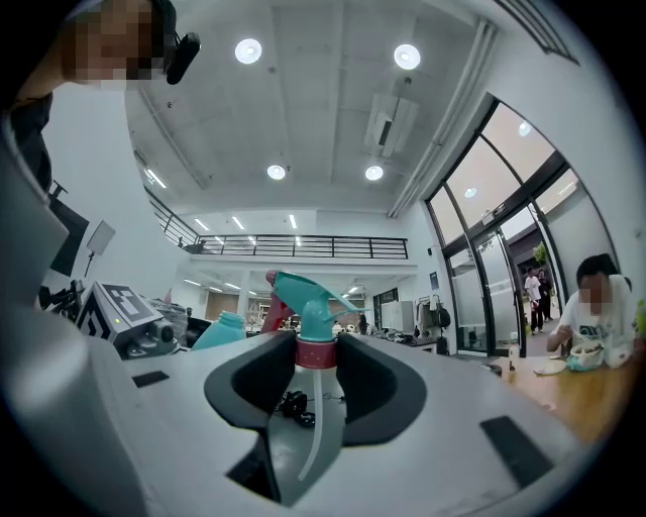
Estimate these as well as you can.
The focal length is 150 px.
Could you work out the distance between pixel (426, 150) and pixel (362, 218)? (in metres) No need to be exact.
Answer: 2.88m
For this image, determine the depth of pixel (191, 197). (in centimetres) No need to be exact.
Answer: 441cm
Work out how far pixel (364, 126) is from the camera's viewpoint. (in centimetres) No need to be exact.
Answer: 308cm
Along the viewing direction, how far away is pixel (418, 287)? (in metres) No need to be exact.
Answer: 3.96m
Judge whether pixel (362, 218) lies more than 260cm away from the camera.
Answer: yes
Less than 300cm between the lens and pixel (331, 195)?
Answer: no
